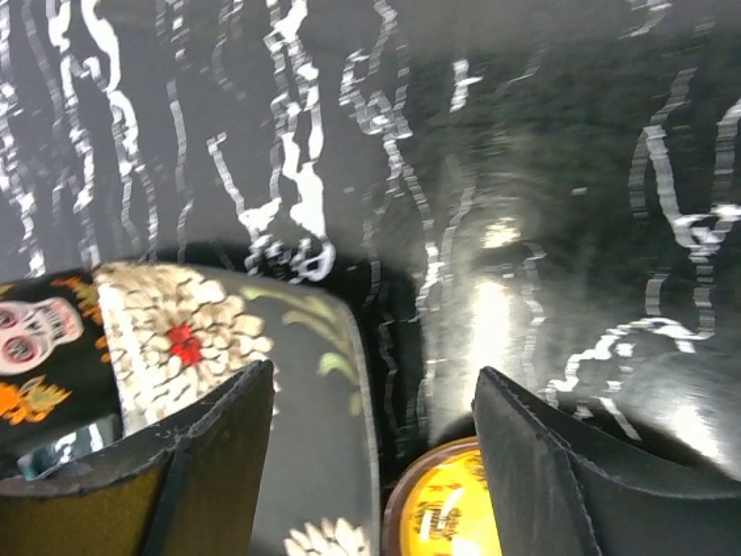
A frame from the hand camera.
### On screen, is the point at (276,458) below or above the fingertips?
Below.

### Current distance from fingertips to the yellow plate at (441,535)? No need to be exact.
122 mm.

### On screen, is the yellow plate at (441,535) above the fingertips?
No.

